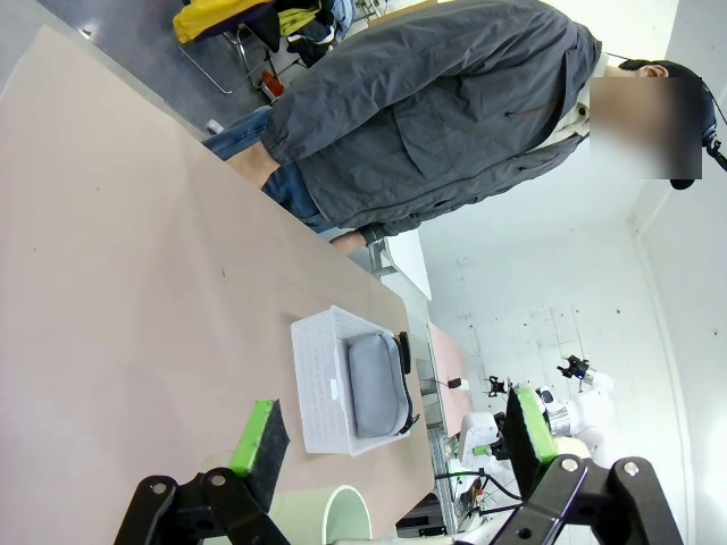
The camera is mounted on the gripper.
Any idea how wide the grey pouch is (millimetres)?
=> around 101 mm
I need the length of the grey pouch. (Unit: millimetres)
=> around 191 mm
